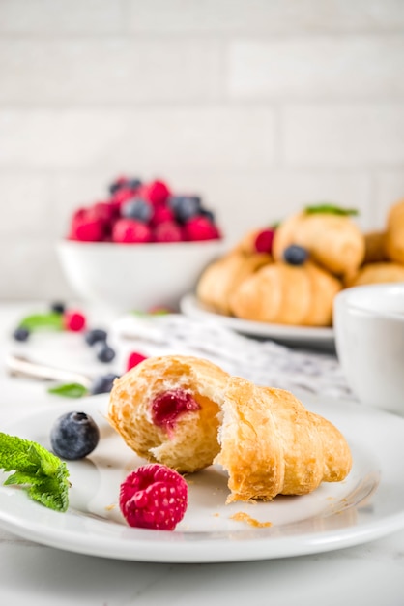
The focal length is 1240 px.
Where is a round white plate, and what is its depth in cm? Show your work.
Pixel: (261, 327)
Endpoints: (180, 306), (332, 343)
Size in the image = sqrt((332 - 180)^2 + (343 - 306)^2) = 156 px
Real size ≈ 8.5 cm
Distance = focal length * real size / size in the image = 1240 * 8.5 / 156 = 67.6 cm
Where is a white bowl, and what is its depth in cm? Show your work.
Pixel: (134, 271)
Endpoints: (65, 273), (221, 252)
Size in the image = sqrt((221 - 65)^2 + (273 - 252)^2) = 157 px
Real size ≈ 9.9 cm
Distance = focal length * real size / size in the image = 1240 * 9.9 / 157 = 78.2 cm
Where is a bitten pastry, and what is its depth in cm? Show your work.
Pixel: (226, 428)
Endpoints: (112, 389), (350, 469)
Size in the image = sqrt((350 - 112)^2 + (469 - 389)^2) = 251 px
Real size ≈ 9.6 cm
Distance = focal length * real size / size in the image = 1240 * 9.6 / 251 = 47.4 cm
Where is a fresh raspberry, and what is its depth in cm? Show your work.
Pixel: (154, 498)
Endpoints: (119, 499), (187, 497)
Size in the image = sqrt((187 - 119)^2 + (499 - 497)^2) = 68 px
Real size ≈ 2.4 cm
Distance = focal length * real size / size in the image = 1240 * 2.4 / 68 = 43.8 cm
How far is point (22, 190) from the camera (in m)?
0.921
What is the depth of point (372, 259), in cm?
72.4
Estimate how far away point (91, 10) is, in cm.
88.9
